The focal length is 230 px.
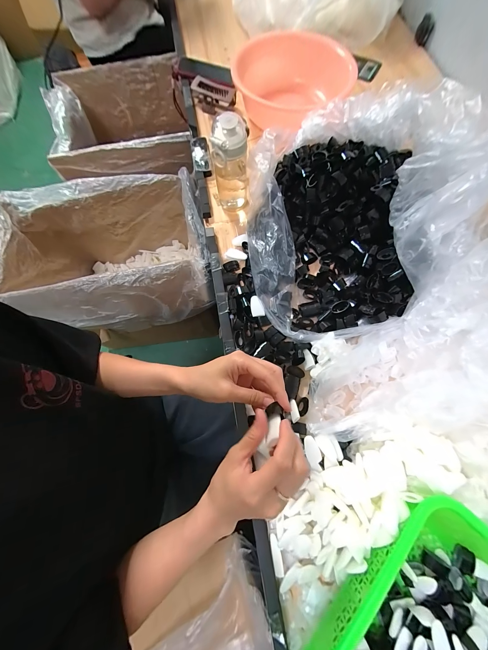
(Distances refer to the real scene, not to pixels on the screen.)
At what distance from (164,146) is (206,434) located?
867mm

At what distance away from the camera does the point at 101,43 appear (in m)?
1.11

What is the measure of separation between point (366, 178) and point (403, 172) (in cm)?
8.5

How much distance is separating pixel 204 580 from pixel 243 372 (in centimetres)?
58.3

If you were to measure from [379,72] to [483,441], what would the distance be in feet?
3.55

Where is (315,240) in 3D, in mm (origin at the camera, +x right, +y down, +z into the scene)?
(160, -190, 523)

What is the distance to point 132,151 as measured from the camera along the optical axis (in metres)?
0.76

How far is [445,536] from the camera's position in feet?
1.19

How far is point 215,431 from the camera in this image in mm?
465

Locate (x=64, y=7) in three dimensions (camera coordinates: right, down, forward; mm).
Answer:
(-912, -1613, 1186)

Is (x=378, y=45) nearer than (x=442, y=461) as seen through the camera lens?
No

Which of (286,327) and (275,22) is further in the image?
(275,22)

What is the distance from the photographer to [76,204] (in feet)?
2.33

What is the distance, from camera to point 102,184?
688 mm

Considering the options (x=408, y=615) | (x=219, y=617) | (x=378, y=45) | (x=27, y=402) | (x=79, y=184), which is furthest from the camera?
(x=378, y=45)

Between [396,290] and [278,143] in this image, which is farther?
[278,143]

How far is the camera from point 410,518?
0.31 metres

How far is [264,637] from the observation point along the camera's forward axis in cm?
37.0

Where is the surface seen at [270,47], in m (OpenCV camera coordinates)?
(0.072, -0.757, 0.638)

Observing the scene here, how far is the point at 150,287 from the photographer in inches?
23.92

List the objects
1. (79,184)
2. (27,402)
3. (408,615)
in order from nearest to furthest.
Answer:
1. (27,402)
2. (408,615)
3. (79,184)

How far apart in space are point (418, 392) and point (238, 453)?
270mm

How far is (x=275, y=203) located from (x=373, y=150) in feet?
0.97
